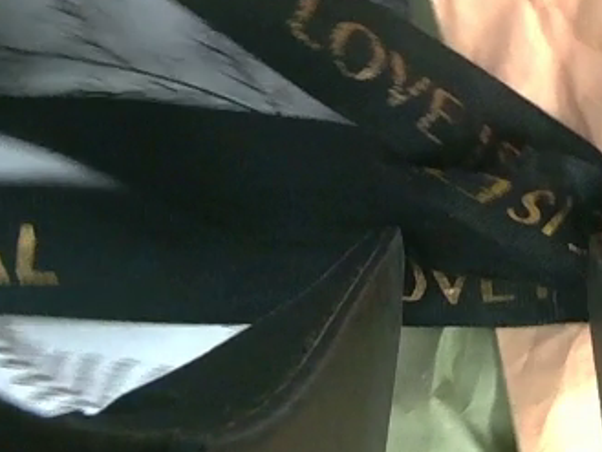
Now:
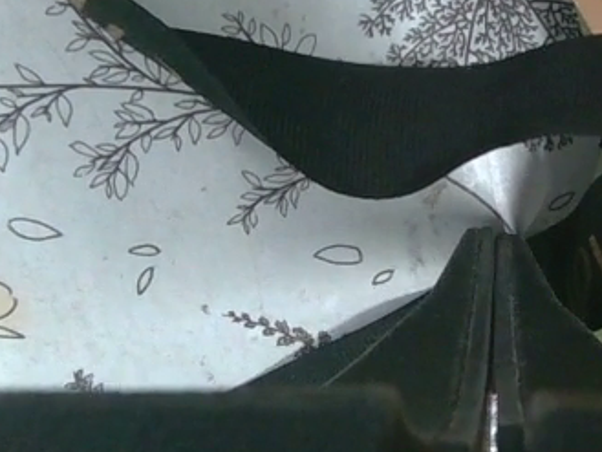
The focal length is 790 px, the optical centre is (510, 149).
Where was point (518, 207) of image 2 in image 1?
hidden
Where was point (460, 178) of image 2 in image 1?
hidden
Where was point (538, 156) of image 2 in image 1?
hidden
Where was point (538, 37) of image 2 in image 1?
hidden
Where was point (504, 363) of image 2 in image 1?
on the gripper
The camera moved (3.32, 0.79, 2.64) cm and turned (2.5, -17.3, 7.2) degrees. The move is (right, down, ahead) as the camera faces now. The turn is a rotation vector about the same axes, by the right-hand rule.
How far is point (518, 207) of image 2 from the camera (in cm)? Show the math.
Same point in image 1: hidden, so can't triangulate
Estimated depth ≈ 15.3 cm
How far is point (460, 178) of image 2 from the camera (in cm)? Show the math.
Same point in image 1: hidden, so can't triangulate
Estimated depth ≈ 14.8 cm
